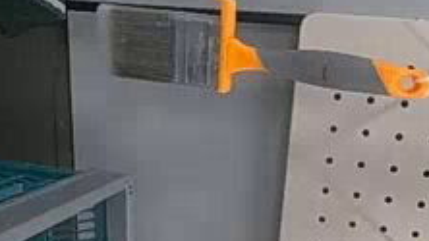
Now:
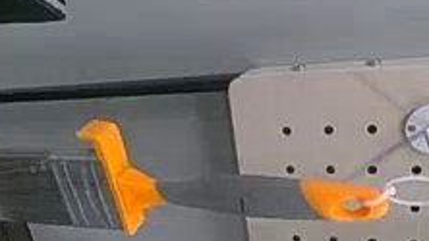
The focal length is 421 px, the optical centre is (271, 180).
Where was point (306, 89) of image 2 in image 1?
[364, 30]
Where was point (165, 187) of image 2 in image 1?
[263, 55]
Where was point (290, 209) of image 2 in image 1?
[362, 79]
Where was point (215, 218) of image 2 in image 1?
[255, 146]
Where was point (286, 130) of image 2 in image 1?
hidden
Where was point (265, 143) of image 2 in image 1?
hidden
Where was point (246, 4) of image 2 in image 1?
out of view
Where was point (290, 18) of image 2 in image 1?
out of view
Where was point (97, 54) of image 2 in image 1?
out of view
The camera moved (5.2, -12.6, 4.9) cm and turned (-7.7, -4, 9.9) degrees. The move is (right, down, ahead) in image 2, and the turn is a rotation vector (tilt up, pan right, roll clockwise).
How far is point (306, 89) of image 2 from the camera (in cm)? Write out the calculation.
In image 1: (364, 30)
Lens distortion: small
Corrected for the turn = (364, 30) rotated by (7.7, 4, -9.9) degrees = (367, -58)
Disparity in y = -58 - 89 = -147 px
Pixels from centre = -58 - 180 = -238 px
Depth = (focal length * move down - pixels from centre * move ahead) / disparity = (421 * (-12.6) - (-238) * 4.9) / (-147) = (-5304.6 - (-1166.2)) / (-147) = -4138.4 / (-147) = 28.2 cm
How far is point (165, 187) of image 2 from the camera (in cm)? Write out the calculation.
In image 1: (263, 55)
Lens distortion: small
Corrected for the turn = (263, 55) rotated by (7.7, 4, -9.9) degrees = (265, -8)
Disparity in y = -8 - 187 = -195 px
Pixels from centre = -8 - 180 = -188 px
Depth = (focal length * move down - pixels from centre * move ahead) / disparity = (421 * (-12.6) - (-188) * 4.9) / (-195) = (-5304.6 - (-921.2)) / (-195) = -4383.4 / (-195) = 22.5 cm
